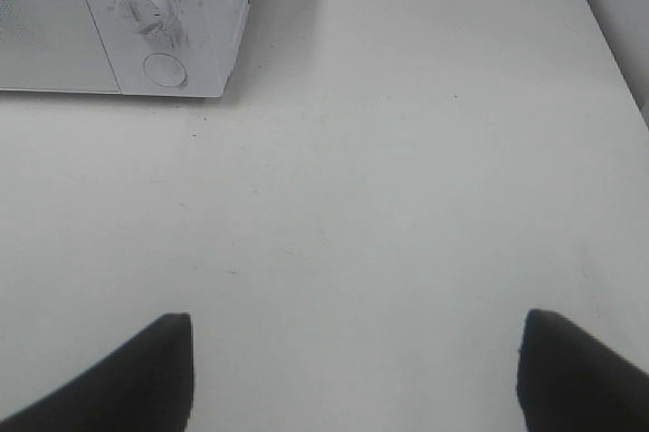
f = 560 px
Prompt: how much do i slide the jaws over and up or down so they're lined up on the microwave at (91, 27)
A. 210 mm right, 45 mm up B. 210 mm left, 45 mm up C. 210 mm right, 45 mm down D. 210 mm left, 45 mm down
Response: B. 210 mm left, 45 mm up

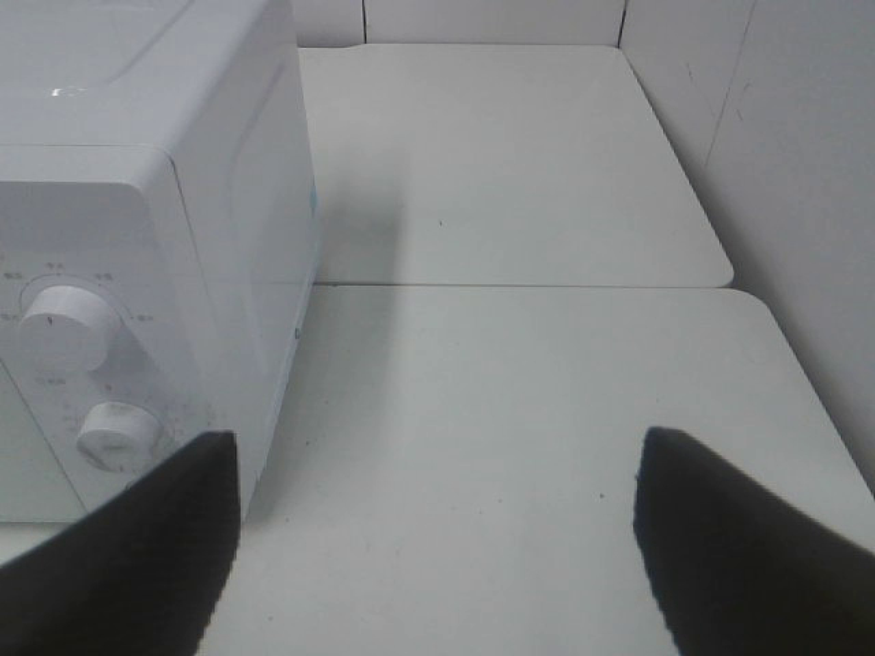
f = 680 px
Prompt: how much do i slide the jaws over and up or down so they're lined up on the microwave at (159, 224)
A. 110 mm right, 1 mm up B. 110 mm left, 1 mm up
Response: B. 110 mm left, 1 mm up

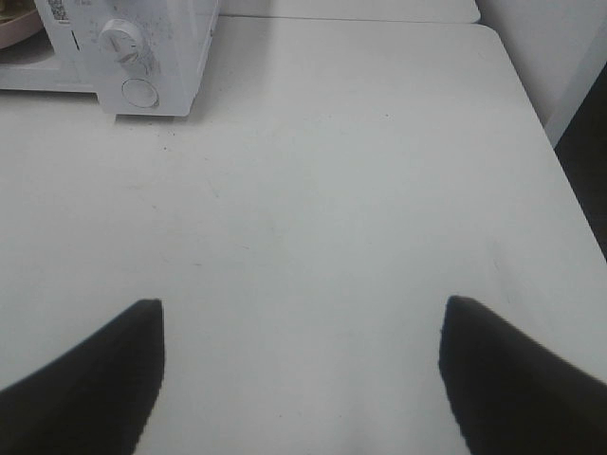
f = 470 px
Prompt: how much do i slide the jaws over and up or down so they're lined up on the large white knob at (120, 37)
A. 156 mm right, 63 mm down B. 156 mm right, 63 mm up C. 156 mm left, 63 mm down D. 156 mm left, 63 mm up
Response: D. 156 mm left, 63 mm up

